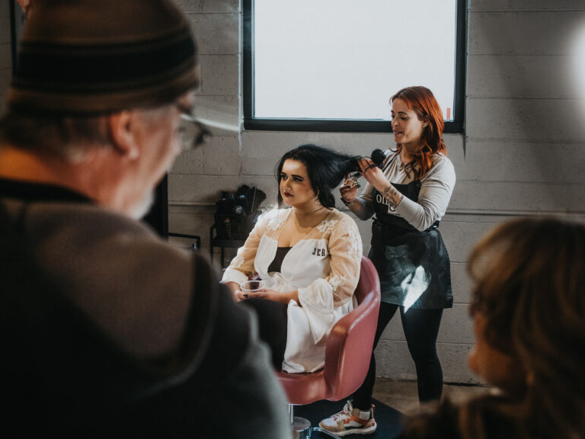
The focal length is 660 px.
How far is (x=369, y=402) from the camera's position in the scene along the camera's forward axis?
3.05 metres

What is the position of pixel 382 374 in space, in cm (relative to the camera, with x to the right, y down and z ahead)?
(50, 86, 370)

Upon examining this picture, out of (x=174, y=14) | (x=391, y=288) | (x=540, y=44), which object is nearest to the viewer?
(x=174, y=14)

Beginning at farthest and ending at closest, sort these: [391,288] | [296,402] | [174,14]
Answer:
[391,288], [296,402], [174,14]

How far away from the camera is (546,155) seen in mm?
3387

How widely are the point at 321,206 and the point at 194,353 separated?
7.19 ft

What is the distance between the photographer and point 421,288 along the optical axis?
273cm

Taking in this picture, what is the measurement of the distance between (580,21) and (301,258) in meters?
1.89

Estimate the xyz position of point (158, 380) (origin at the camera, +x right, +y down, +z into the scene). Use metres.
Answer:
(-0.12, 0.14, 0.57)

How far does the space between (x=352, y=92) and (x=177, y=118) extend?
2935 mm

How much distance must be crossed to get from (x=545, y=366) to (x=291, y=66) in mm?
3001

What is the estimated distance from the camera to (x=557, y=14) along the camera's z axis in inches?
129

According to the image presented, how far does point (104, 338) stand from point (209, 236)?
3.11 metres

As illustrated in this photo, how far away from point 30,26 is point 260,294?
1.88m

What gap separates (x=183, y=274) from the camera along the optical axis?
23.6 inches

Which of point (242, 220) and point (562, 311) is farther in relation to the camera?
point (242, 220)

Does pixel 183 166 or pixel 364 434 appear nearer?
pixel 364 434

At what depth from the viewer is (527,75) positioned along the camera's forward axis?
3338 mm

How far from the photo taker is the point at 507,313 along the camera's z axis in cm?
80

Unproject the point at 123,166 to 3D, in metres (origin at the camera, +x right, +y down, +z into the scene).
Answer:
(-0.17, -0.05, 0.68)

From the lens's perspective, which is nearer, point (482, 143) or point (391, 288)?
point (391, 288)

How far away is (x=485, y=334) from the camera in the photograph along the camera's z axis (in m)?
0.83

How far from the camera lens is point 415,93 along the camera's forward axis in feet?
9.21
